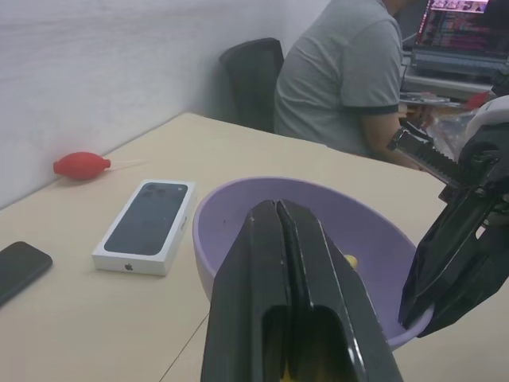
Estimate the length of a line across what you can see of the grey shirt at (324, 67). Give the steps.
Actual span ≈ 31.7 cm
Opposite edges: (285, 59), (399, 83)
Span in the image = √((399 − 285)² + (83 − 59)²) = 116 px
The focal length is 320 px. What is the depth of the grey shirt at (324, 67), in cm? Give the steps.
Depth = focal length × actual span ÷ span in the image = 320 × 31.7 ÷ 116 = 87.4 cm
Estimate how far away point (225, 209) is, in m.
0.23
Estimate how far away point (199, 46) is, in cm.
78.5
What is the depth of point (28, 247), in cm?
39.0
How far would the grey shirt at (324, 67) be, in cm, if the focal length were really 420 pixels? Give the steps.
Depth = focal length × actual span ÷ span in the image = 420 × 31.7 ÷ 116 = 114.8 cm
